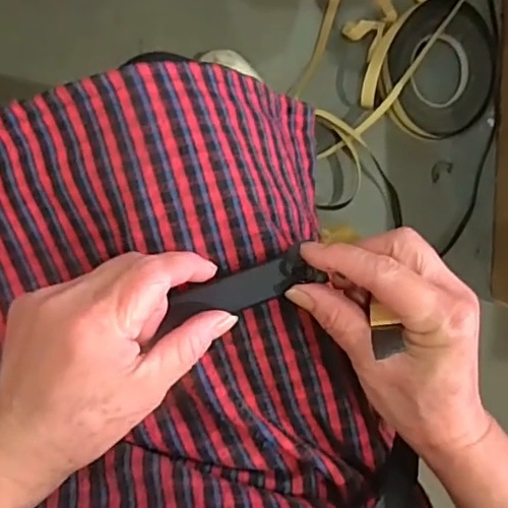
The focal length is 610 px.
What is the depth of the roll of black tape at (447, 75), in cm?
73.9
